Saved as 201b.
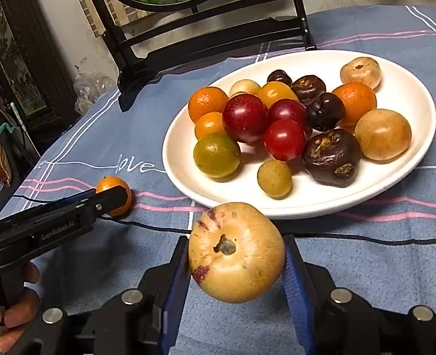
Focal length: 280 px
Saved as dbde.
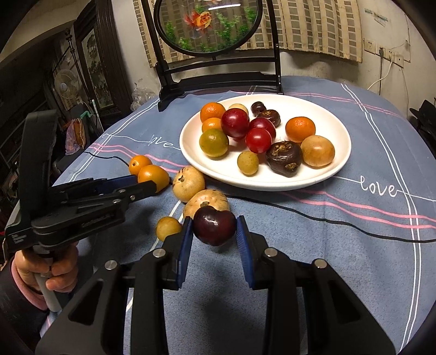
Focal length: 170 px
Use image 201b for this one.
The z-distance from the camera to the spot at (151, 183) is 11.2 inches.
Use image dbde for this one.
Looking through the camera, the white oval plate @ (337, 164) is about 5.8 inches away.
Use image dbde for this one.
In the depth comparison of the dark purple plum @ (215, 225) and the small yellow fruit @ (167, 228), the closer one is the dark purple plum.
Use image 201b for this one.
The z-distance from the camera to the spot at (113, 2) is 37.9 inches.
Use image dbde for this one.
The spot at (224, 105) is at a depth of 12.3 inches.
